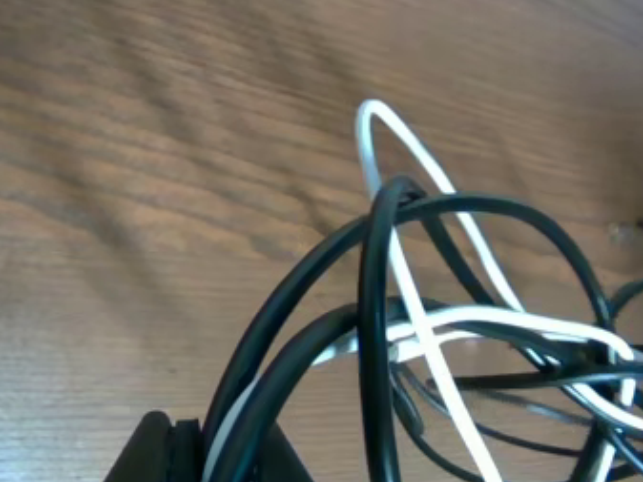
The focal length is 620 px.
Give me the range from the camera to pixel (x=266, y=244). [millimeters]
327 mm
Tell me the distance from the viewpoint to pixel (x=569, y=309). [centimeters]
47.9 cm
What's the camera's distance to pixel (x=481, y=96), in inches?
16.7 in
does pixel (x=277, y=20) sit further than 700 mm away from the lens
no
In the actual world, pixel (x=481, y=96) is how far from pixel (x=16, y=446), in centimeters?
34.3 cm
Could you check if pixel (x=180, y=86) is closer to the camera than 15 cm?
no
